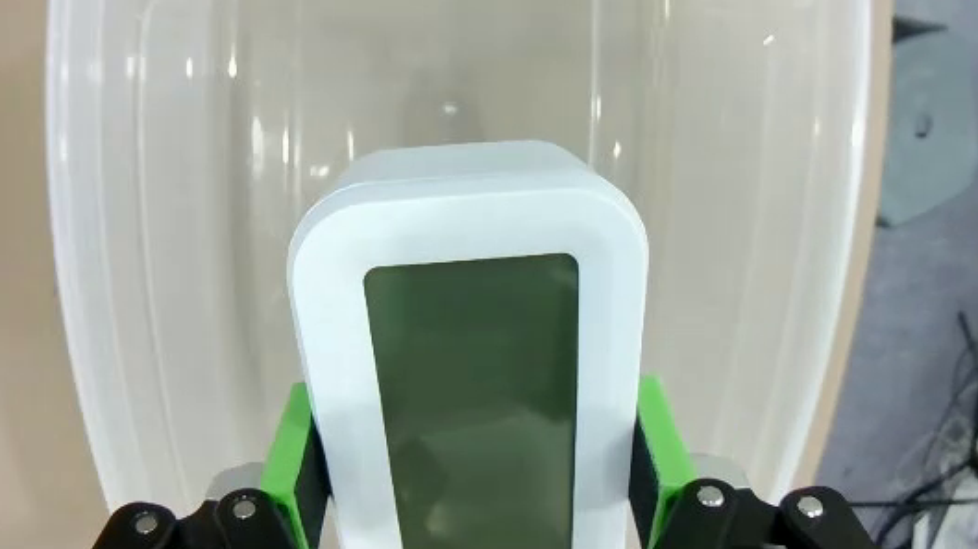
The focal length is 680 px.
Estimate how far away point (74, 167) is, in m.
0.14
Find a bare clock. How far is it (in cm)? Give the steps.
Position in the image: (468, 374)
Edges: (307, 385), (635, 385)
Span in the image = 635 - 307 = 328 px
Real span ≈ 6.1 cm
Depth = focal length × real span / span in the image = 680 × 6.1 / 328 = 12.6 cm
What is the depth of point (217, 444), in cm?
27.7
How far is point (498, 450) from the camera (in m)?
0.12
